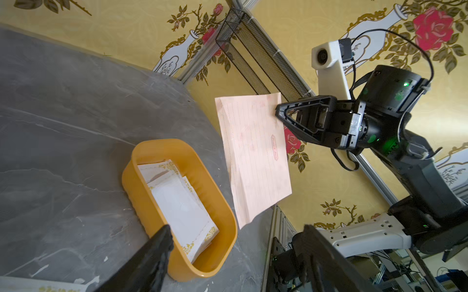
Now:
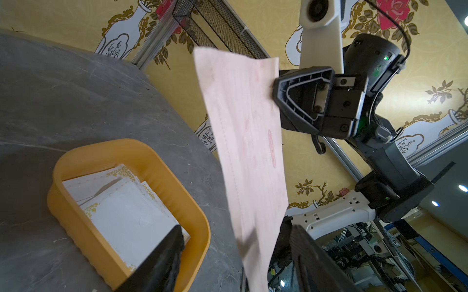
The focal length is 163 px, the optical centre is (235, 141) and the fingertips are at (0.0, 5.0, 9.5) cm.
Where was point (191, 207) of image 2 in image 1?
[221, 205]
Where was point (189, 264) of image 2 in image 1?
[218, 253]
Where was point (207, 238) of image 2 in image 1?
[234, 235]
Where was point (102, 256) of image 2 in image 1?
[158, 225]
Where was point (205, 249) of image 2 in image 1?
[231, 244]
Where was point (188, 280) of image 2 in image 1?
[217, 266]
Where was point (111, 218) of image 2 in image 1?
[161, 200]
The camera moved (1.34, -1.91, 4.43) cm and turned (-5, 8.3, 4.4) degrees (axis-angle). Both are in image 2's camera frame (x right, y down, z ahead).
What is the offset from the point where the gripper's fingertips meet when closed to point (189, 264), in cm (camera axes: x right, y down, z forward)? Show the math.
Match in image 1: (218, 253)
Lens distortion: small
With the camera's turn undone = (218, 253) rotated by (5, -8.3, -4.4) degrees = (203, 237)
Shift in y = 237 - 264 = -27 px
Pixels from centre = 237 - 141 = 96 px
Depth = (focal length * move down - pixels from centre * move ahead) / shift = (163 * (-1.91) - 96 * 4.43) / (-27) = (-311.33 - 425.28) / (-27) = -736.61 / (-27) = 27.3 cm
Right of the camera ~ -7.7 cm
Down from the camera ~ 19.4 cm
From the fingertips = (right, down, depth) - fingertips = (-7.7, 19.4, 27.3) - (0.0, 5.0, 9.5) = (-7.7, 14.4, 17.8) cm
If I closed now, would that point be between the fingertips? no
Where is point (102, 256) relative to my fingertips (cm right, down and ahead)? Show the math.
Match in image 1: (158, 225)
Lens distortion: small
With the camera's turn undone = (158, 225) rotated by (5, -8.3, -4.4) degrees = (138, 220)
Shift in x = 138 - 102 = 36 px
Pixels from centre = 138 - 235 = -97 px
Depth = (focal length * move right - pixels from centre * move ahead) / shift = (163 * 1.34 - (-97) * 4.43) / 36 = (218.42 - (-429.71)) / 36 = 648.13 / 36 = 18.0 cm
Right of the camera ~ -14.7 cm
Down from the camera ~ 11.9 cm
From the fingertips = (right, down, depth) - fingertips = (-14.7, 11.9, 18.0) - (0.0, 5.0, 9.5) = (-14.7, 6.9, 8.5) cm
If I closed now, would that point be between the fingertips? no
